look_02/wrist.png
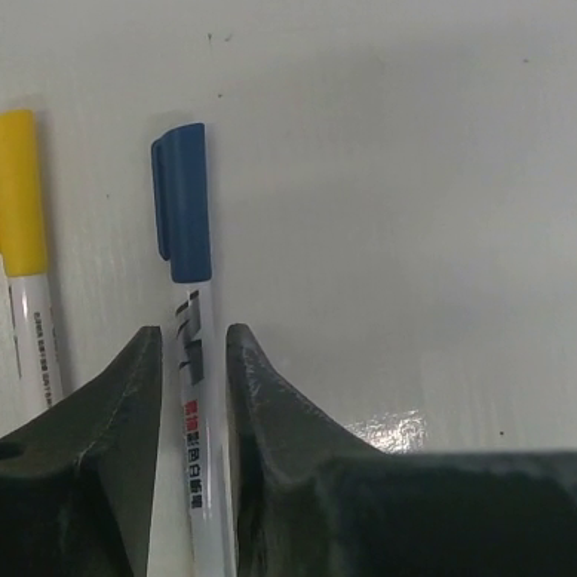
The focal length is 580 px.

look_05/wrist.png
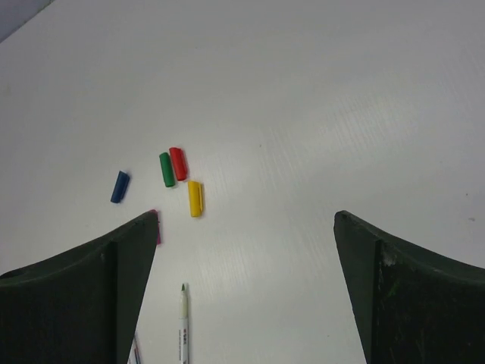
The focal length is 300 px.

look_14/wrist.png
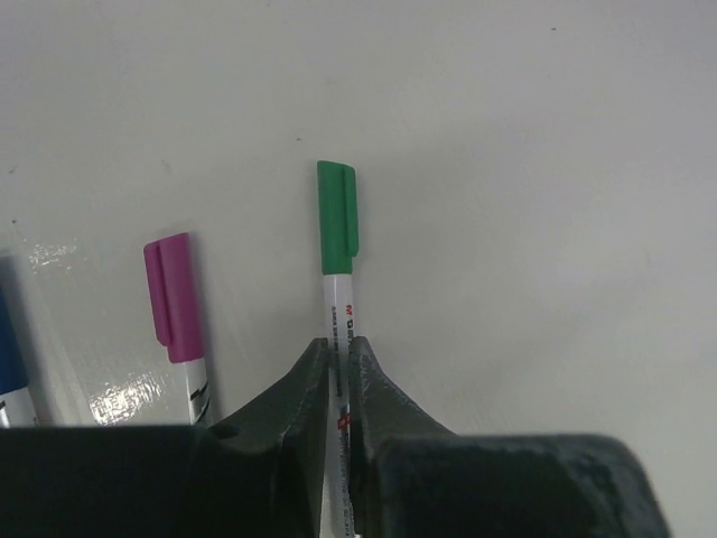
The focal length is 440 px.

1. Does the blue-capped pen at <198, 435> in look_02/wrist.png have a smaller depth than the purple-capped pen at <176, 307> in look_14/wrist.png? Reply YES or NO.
NO
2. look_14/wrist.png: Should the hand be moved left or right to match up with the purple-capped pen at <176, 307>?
Left
